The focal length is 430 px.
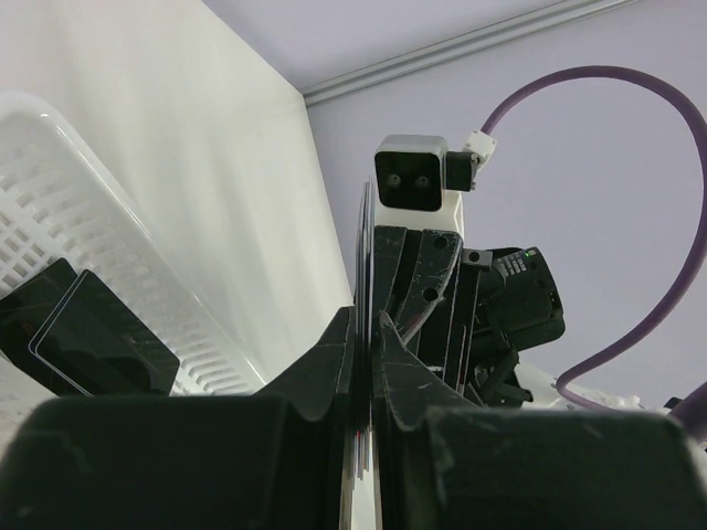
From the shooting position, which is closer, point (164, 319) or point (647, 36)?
point (164, 319)

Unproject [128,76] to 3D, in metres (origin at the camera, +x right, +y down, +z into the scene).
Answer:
(-0.165, -0.135, 0.306)

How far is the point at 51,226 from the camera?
0.213 meters

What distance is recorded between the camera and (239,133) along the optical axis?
471 mm

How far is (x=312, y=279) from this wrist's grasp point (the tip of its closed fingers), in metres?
0.446

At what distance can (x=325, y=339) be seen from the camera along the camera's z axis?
0.112 m

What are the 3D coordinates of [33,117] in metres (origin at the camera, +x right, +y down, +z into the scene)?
(-0.134, -0.061, 0.176)

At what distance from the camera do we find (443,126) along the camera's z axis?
772mm

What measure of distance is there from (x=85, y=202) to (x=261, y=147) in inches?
13.17

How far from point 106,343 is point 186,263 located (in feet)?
0.351

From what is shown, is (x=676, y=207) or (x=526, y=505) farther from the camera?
(x=676, y=207)

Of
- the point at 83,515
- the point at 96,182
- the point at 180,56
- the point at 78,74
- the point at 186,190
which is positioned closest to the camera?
the point at 83,515

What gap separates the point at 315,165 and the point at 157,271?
546mm

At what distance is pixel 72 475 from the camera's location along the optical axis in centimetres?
3.0

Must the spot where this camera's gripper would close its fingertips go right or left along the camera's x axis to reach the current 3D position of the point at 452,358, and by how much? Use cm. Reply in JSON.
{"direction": "right", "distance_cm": 5.2}

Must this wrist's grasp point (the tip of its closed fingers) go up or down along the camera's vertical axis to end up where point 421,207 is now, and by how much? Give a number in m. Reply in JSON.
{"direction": "up", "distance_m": 0.056}

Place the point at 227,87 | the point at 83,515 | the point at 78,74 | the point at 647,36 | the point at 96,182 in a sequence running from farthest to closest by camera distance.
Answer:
the point at 647,36 > the point at 227,87 > the point at 78,74 > the point at 96,182 > the point at 83,515

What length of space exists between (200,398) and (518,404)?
35.4 cm

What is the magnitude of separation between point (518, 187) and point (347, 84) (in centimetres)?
35.9

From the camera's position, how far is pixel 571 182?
735mm

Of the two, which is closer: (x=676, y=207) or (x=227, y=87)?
(x=227, y=87)

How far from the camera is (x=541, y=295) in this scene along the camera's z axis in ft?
1.000

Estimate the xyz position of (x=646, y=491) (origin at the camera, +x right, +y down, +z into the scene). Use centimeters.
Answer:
(2.0, 1.6, 2.9)

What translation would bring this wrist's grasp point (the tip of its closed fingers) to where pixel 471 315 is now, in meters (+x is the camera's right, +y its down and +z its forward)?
(0.065, 0.010, 0.107)

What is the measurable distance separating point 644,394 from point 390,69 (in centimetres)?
72.1

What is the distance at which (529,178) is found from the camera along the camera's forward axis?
749 millimetres

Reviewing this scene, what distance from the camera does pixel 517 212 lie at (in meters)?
0.759
